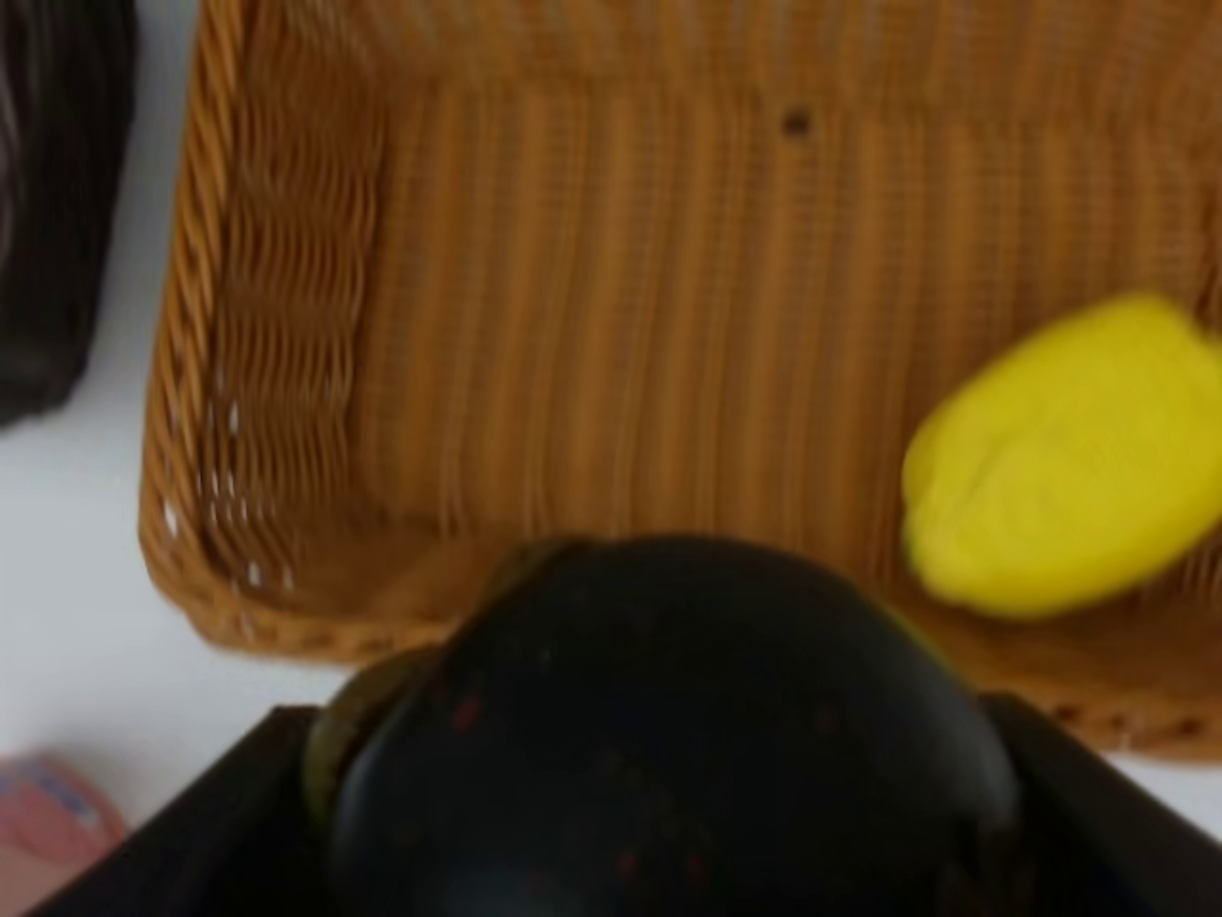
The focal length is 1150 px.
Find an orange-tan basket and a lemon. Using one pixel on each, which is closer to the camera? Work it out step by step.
Orange-tan basket: pixel (531, 268), depth ≈ 33.2 cm
Lemon: pixel (1062, 478), depth ≈ 25.5 cm
Compare the depths: 25.5 < 33.2
Answer: lemon
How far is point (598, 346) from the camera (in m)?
0.327
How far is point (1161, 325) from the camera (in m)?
0.263
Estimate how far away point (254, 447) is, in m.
0.295
